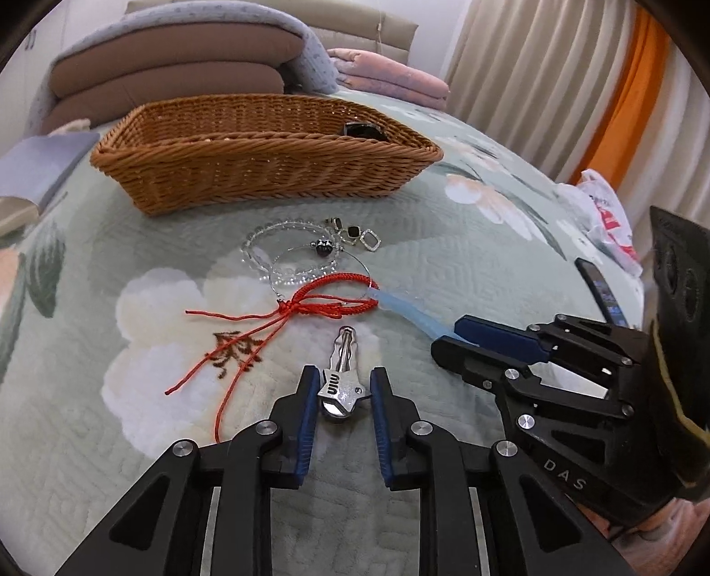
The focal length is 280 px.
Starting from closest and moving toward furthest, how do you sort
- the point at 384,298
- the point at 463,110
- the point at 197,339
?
the point at 197,339 < the point at 384,298 < the point at 463,110

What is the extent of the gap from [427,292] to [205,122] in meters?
0.29

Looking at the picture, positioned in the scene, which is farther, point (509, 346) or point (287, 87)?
point (287, 87)

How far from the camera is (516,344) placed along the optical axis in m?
0.13

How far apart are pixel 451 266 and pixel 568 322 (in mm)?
101

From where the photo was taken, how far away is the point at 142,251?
14.3 cm

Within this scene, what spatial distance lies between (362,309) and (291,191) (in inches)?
4.58

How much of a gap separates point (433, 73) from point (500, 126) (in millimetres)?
783

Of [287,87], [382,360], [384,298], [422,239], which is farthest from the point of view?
[287,87]

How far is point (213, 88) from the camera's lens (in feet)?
1.46

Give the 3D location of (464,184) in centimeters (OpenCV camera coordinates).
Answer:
(15.8, -15.1, 36.3)

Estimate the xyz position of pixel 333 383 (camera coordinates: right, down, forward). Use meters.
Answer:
(-0.009, 0.041, 0.115)

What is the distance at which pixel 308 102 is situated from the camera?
11.25 inches

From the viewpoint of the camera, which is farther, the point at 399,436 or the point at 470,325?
the point at 470,325

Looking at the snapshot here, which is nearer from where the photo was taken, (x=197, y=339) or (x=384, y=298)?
(x=197, y=339)

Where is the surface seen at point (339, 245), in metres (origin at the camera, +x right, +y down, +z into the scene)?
(-0.010, -0.029, 0.190)

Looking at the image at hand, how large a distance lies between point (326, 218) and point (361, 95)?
1017 millimetres

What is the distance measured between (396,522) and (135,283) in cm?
18.1

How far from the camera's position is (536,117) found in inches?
49.12

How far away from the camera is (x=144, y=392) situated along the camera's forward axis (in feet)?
0.30

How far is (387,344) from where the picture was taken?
0.14 metres

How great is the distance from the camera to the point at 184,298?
0.426 feet

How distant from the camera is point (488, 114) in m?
1.54
